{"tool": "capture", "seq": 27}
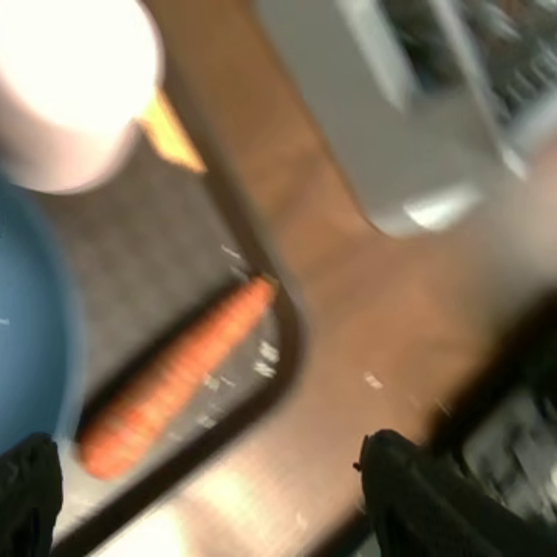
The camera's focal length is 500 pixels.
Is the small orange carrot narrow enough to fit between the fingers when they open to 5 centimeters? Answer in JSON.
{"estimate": true}
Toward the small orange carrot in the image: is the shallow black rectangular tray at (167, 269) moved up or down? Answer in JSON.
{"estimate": "down"}
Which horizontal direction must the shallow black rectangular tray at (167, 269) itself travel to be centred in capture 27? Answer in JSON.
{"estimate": "right"}
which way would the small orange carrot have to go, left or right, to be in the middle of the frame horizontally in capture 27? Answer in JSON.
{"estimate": "right"}
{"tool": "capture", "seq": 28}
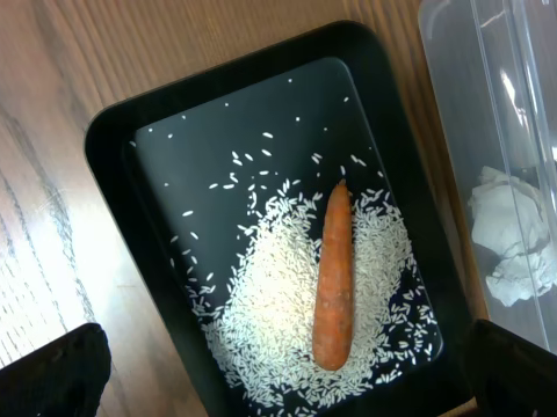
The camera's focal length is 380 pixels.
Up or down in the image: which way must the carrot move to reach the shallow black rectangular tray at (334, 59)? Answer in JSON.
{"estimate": "up"}
